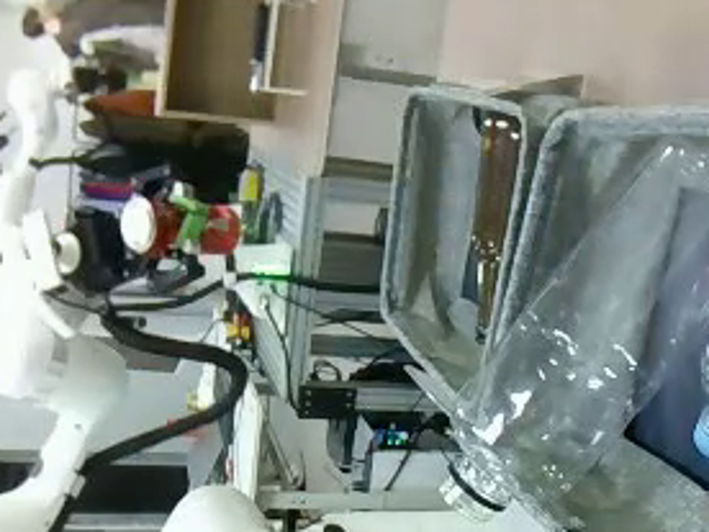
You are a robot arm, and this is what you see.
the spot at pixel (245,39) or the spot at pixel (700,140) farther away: the spot at pixel (245,39)
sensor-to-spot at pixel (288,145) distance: 2.5 m
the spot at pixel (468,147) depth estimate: 0.9 m
